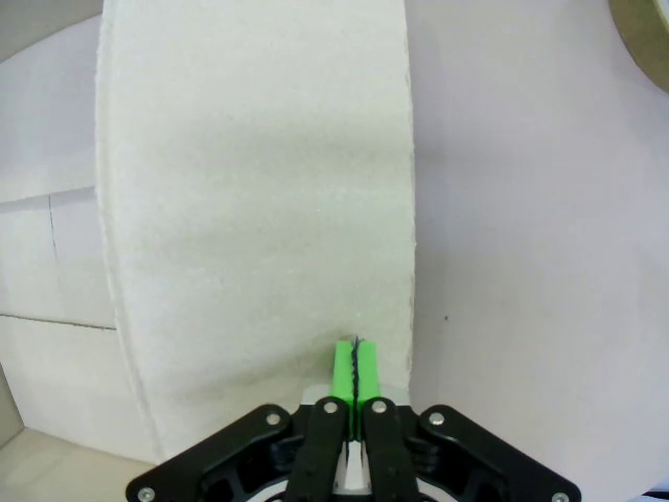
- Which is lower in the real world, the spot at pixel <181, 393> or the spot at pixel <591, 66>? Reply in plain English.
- Of the spot at pixel <181, 393> and the spot at pixel <591, 66>, the spot at pixel <591, 66> is lower.
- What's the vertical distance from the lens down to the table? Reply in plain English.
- The camera is 20.5 centimeters above the table.
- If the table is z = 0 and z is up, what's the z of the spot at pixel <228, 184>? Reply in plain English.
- The spot at pixel <228, 184> is 6.7 centimeters above the table.
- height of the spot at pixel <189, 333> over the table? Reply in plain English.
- Relative to the table, the height of the spot at pixel <189, 333> is 6.9 centimeters.
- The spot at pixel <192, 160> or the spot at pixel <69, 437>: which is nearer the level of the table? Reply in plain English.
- The one that's lower is the spot at pixel <69, 437>.
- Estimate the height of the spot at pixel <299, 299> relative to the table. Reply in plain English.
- Relative to the table, the height of the spot at pixel <299, 299> is 6.3 centimeters.
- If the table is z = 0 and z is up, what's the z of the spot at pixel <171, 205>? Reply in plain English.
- Relative to the table, the height of the spot at pixel <171, 205> is 6.9 centimeters.
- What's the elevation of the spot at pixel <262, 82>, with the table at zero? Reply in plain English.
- Measured up from the table, the spot at pixel <262, 82> is at 6.5 centimeters.
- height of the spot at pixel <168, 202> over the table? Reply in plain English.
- The spot at pixel <168, 202> is 7.0 centimeters above the table.
